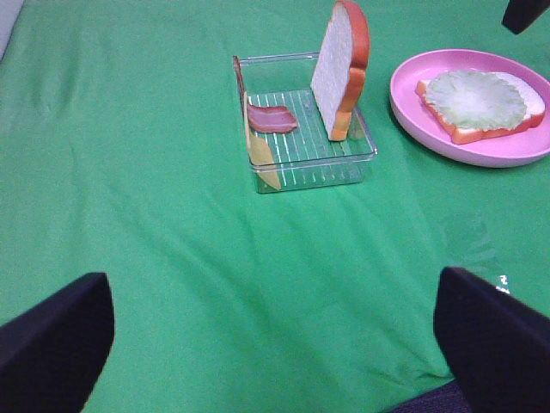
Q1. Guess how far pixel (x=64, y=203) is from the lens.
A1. about 45.3 centimetres

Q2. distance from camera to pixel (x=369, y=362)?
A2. about 35.0 centimetres

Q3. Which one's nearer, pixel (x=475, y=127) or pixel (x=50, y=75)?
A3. pixel (x=475, y=127)

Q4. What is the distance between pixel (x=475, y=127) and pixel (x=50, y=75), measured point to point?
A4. about 56.0 centimetres

